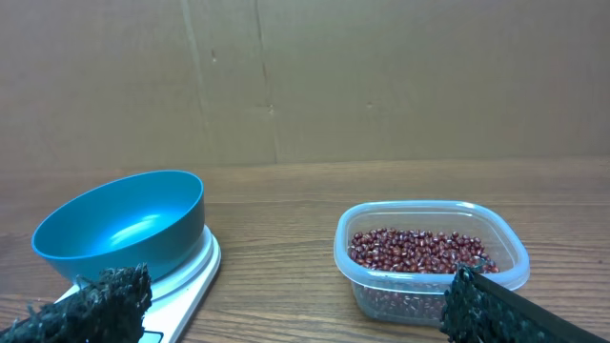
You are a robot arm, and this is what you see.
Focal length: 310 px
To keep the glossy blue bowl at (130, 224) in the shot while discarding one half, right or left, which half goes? right
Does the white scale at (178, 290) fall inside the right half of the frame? no
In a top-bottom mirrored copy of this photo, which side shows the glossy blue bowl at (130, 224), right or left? left
